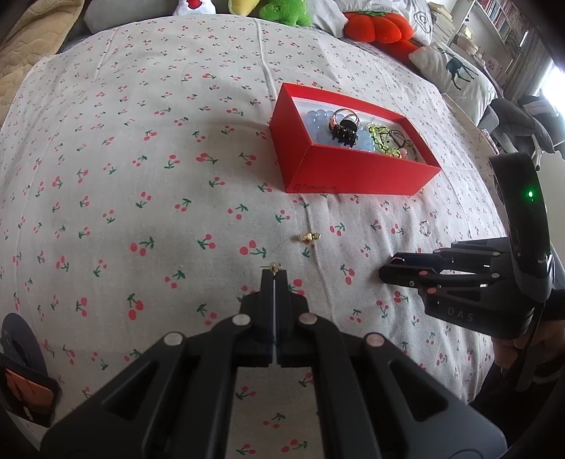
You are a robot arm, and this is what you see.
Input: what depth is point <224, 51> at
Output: 27.1 centimeters
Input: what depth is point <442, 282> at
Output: 11.5 centimeters
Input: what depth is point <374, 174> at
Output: 17.9 centimeters
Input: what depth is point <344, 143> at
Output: 16.4 centimeters
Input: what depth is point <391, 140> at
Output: 21.5 centimeters
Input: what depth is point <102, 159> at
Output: 14.6 centimeters
